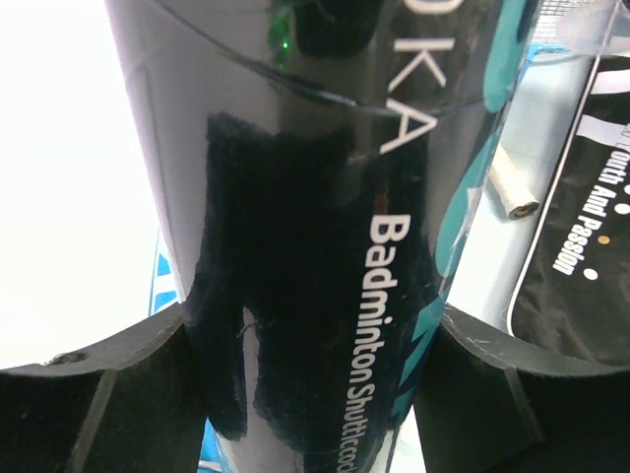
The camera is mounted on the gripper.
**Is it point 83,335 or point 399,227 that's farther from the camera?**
point 83,335

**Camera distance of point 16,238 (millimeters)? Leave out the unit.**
574

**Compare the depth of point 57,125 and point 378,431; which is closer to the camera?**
point 378,431

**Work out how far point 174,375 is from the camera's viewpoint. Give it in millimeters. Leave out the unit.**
89

